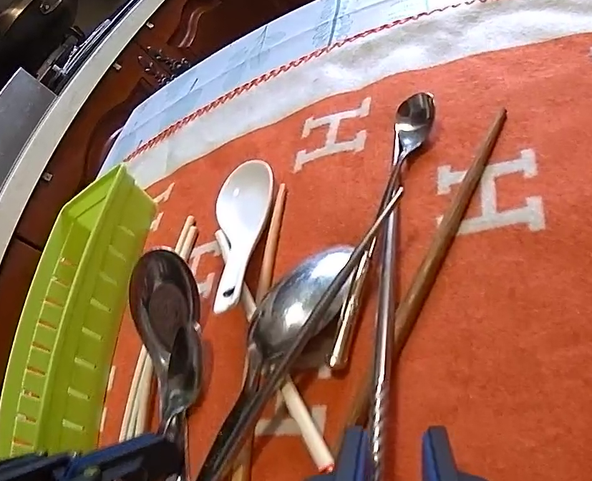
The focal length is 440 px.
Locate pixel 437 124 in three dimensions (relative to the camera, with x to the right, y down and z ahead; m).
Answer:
(0.068, -0.061, 0.209)

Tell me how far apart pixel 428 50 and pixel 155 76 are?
621 millimetres

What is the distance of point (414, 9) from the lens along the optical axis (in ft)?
0.982

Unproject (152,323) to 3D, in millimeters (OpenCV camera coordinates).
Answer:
(-79, 41, 228)

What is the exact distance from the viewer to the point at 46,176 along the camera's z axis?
0.536 meters

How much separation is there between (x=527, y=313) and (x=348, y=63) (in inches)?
8.74

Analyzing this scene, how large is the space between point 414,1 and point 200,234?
0.242 meters

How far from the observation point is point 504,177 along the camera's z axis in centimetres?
17.0

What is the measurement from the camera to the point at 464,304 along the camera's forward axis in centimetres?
15.1

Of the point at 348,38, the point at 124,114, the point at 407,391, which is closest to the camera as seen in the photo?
the point at 407,391

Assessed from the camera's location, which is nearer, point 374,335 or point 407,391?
point 407,391

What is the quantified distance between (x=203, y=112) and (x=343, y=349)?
297mm

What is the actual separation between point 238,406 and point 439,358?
8.8 cm

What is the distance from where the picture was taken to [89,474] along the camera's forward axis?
148 mm

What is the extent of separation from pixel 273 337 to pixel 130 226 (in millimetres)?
187

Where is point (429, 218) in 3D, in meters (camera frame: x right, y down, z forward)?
(0.056, -0.010, 0.181)

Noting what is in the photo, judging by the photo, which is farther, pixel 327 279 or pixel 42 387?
pixel 42 387

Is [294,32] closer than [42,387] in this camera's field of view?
No

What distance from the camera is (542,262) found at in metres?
0.141

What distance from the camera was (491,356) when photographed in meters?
0.134

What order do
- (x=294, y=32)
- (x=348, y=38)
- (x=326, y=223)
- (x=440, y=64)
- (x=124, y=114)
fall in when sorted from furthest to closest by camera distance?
(x=124, y=114) > (x=294, y=32) > (x=348, y=38) > (x=440, y=64) > (x=326, y=223)

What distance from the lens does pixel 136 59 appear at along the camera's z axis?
0.701m

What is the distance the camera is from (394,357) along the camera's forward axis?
15.4 cm
